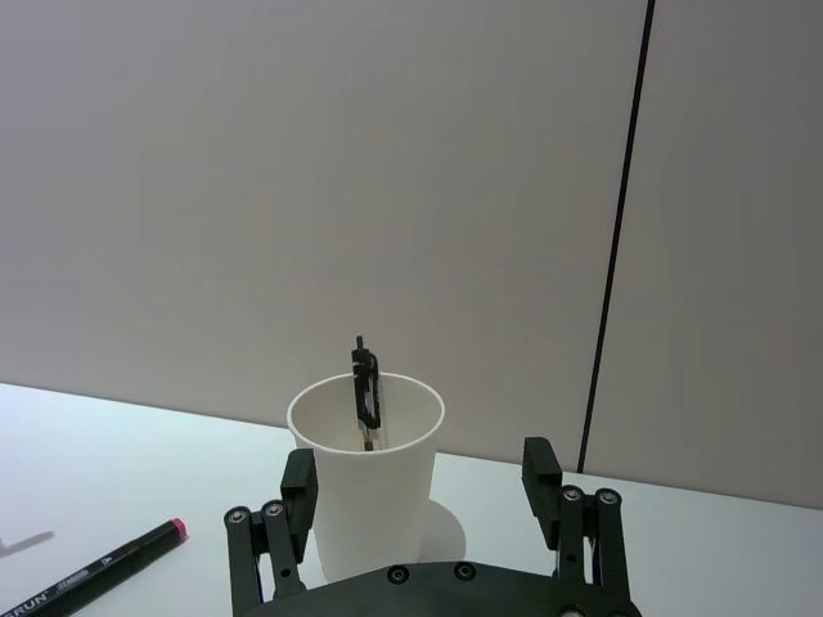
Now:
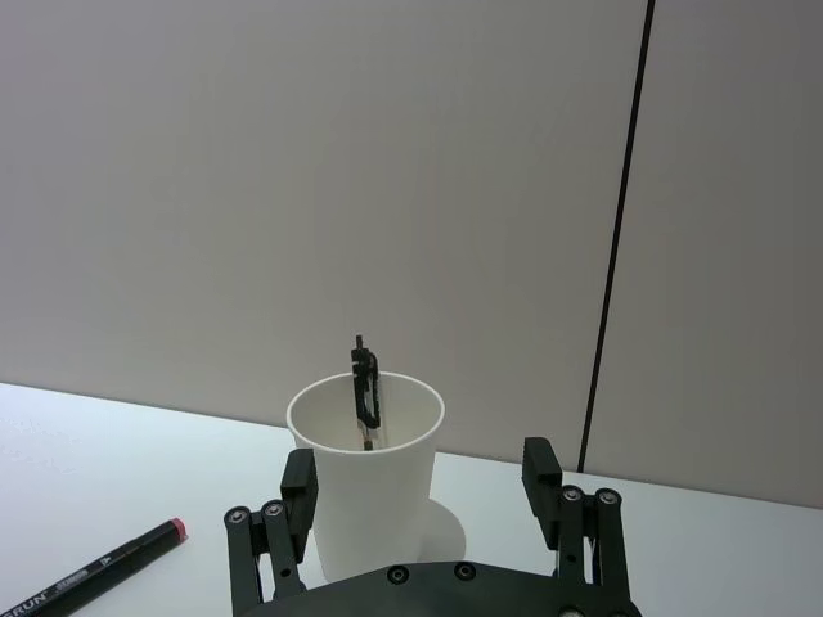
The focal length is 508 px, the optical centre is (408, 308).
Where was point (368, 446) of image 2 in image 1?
[368, 447]
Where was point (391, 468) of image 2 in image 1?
[392, 468]
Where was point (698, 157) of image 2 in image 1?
[698, 158]
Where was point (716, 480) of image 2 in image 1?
[715, 480]
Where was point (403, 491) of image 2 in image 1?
[403, 491]
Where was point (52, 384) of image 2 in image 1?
[51, 385]
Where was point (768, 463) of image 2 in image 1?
[767, 463]
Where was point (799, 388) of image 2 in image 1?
[797, 389]
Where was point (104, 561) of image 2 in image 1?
[105, 561]
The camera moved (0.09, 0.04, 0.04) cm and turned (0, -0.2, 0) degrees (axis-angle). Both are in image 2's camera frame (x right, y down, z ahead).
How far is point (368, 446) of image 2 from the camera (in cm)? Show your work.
Same point in image 1: (368, 447)
Lens distortion: small
Corrected for the turn = (368, 447) rotated by (0, 0.2, 0) degrees = (370, 447)
Parallax in x = 370 - 368 = 2 px, too small to triangulate
Depth ≈ 31.0 cm
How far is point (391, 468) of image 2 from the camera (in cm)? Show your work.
Same point in image 1: (392, 468)
Lens distortion: small
Corrected for the turn = (392, 468) rotated by (0, 0.2, 0) degrees = (394, 468)
Parallax in x = 394 - 391 = 3 px, too small to triangulate
Depth ≈ 25.3 cm
